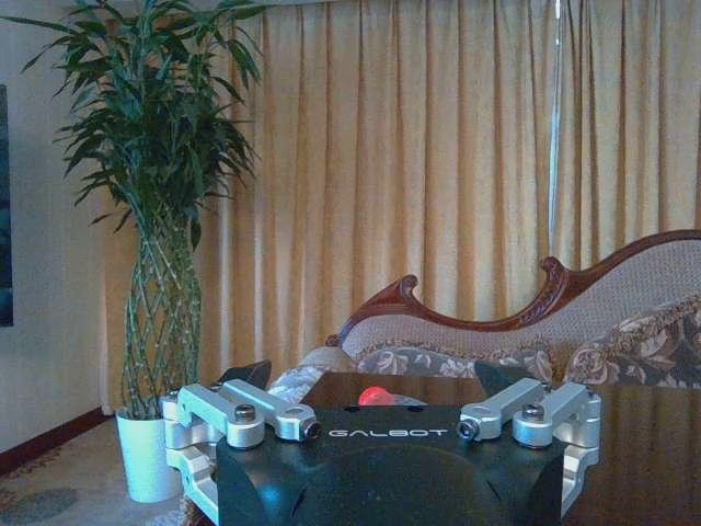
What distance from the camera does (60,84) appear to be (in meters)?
2.211

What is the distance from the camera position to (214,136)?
5.652 feet

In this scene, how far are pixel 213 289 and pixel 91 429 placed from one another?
3.328 ft

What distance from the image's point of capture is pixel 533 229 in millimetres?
2154

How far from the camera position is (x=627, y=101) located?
7.010ft

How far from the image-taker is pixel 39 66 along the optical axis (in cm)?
207.1

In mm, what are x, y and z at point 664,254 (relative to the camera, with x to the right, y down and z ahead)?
(1169, -54, 1608)

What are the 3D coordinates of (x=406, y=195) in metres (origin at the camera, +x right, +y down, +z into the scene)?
(0.280, -0.386, 2.262)

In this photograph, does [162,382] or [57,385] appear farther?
[57,385]

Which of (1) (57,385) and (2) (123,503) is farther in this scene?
(1) (57,385)

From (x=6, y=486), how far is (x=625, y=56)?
3.475 metres

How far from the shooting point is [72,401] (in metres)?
2.289

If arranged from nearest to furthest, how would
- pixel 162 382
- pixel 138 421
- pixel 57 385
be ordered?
pixel 138 421 < pixel 162 382 < pixel 57 385

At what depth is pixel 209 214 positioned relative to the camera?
2400 mm

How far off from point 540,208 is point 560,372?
3.169 ft

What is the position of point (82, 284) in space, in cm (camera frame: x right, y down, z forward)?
(-149.9, 8.4, 236.3)

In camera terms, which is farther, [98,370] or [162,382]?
[98,370]

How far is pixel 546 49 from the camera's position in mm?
2150

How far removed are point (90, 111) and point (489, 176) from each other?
2123 mm

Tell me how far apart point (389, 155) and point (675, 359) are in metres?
1.524

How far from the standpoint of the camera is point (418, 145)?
224.2 cm

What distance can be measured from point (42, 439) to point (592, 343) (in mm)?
2493

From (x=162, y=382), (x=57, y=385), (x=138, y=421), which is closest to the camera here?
(x=138, y=421)
